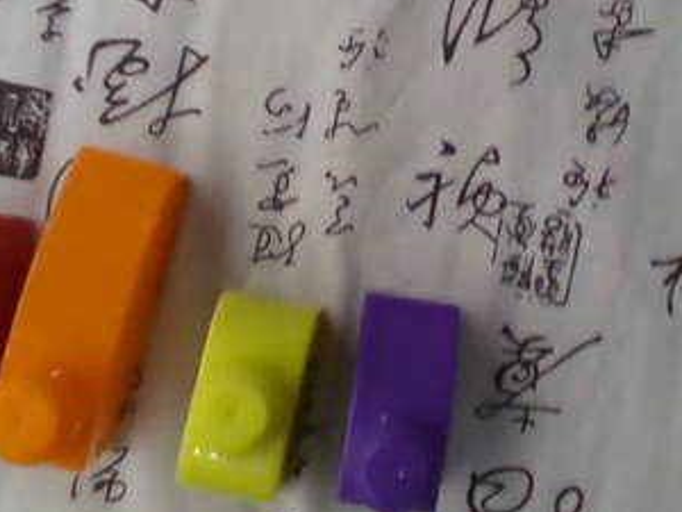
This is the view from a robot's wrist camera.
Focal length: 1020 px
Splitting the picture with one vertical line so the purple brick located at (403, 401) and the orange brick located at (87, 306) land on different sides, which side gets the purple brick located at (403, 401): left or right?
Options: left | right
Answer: right
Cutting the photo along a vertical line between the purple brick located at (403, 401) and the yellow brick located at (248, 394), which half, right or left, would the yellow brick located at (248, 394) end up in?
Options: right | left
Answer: left
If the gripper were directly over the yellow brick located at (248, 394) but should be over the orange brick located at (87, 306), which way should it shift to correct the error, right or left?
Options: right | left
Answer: left
